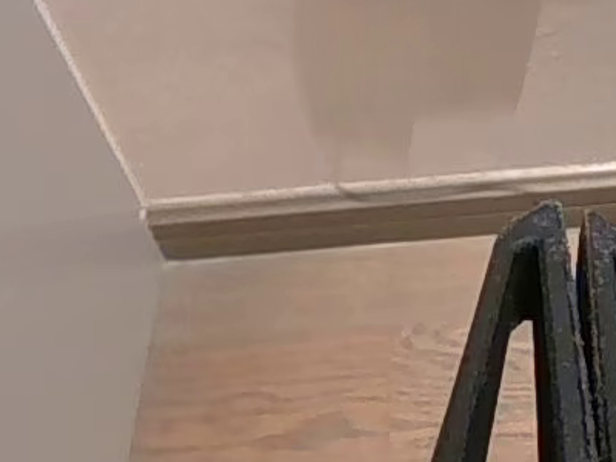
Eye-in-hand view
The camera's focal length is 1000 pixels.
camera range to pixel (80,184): 832 mm
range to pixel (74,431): 773 mm
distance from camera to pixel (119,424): 850 mm
